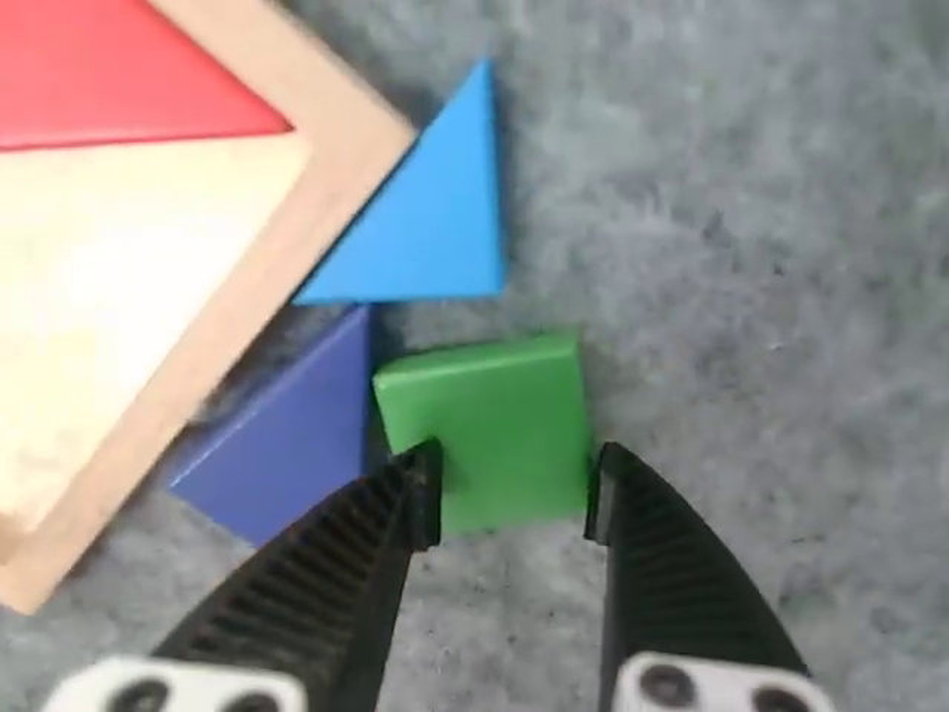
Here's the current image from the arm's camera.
From the image, the width of the green square is estimated at 3.4 cm.
A string stretched from the blue triangle at (x=432, y=223) to the green square at (x=490, y=423) would measure 3.6 cm.
